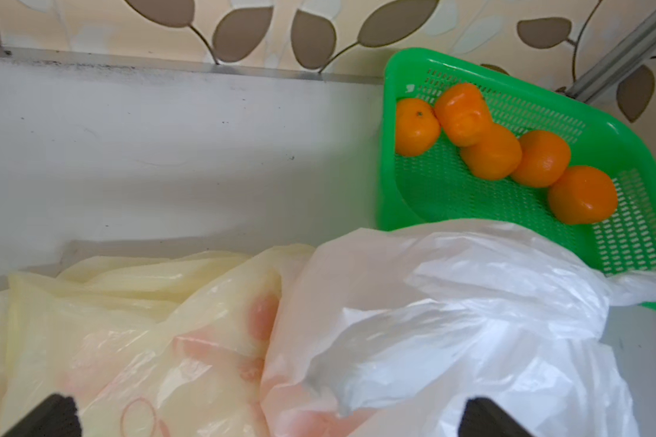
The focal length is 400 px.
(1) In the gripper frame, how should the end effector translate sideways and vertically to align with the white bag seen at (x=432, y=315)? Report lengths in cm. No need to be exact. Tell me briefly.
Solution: It's 9 centimeters to the right and 6 centimeters down.
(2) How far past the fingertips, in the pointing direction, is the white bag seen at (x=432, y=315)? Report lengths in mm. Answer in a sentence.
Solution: Measured along the approach axis, the fingertips are short of the white bag seen at (x=432, y=315) by 99 millimeters.
